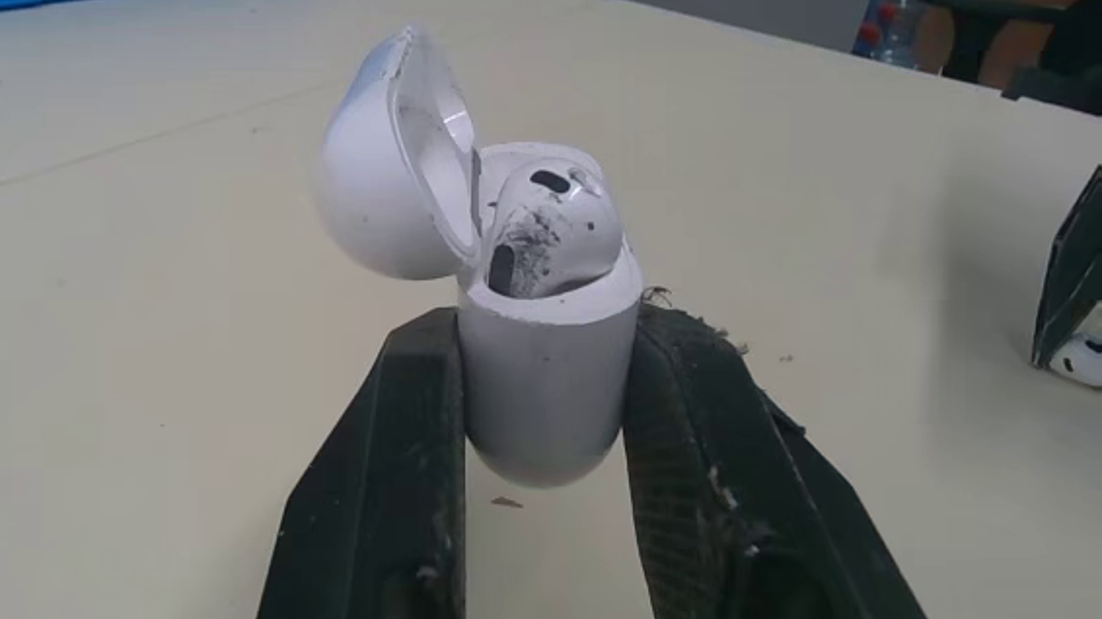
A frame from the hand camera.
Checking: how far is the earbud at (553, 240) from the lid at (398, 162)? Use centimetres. I get 1.7 centimetres.
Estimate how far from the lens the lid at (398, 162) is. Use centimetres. That's 7.0 centimetres.
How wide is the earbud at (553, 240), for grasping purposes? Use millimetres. roughly 13 millimetres
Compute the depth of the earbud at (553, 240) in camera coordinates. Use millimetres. Roughly 76 millimetres.
